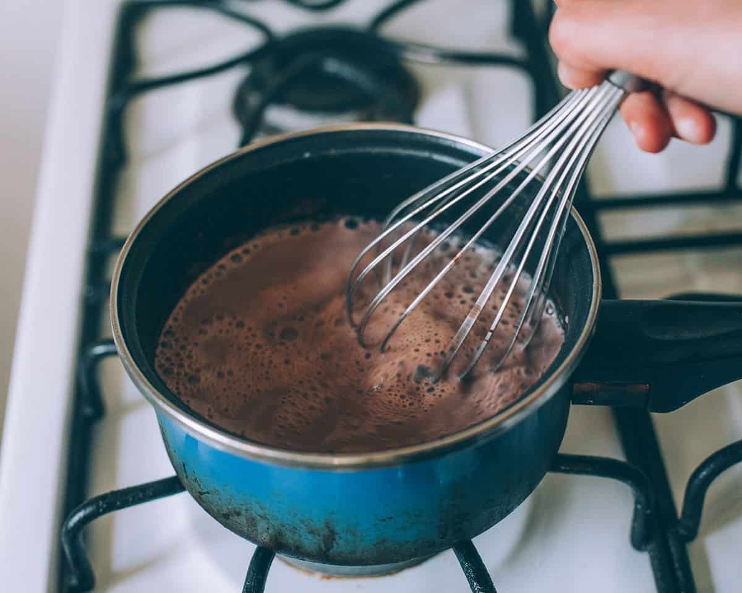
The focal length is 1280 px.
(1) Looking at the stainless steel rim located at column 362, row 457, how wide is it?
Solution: 5.4 inches
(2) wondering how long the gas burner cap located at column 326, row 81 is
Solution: 3.2 inches
